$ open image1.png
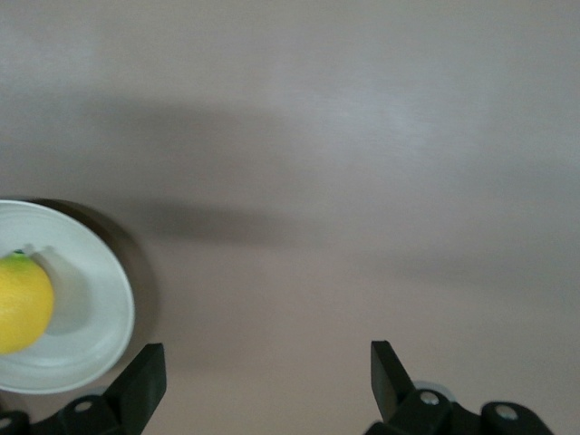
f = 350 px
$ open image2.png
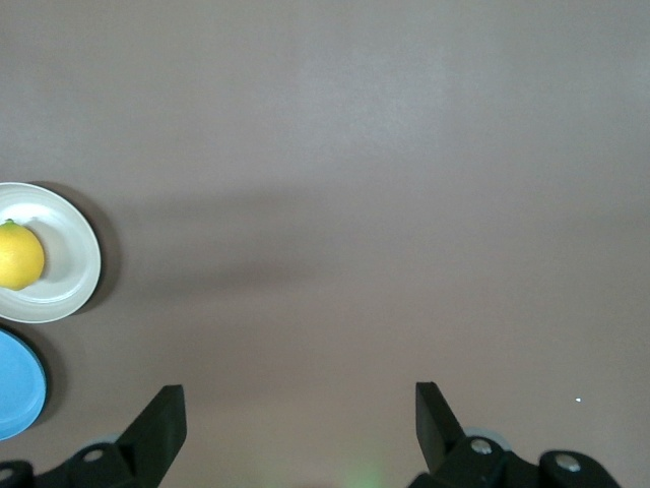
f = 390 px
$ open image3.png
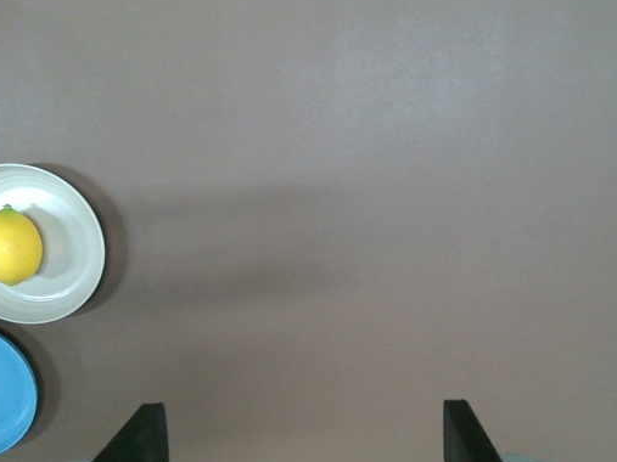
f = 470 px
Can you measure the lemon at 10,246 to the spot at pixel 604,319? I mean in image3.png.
73.0 cm.

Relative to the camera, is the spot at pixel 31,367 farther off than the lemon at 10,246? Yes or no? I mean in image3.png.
Yes.

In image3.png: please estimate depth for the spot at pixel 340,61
54.5 cm.

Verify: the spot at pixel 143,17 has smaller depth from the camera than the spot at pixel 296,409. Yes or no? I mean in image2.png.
Yes.

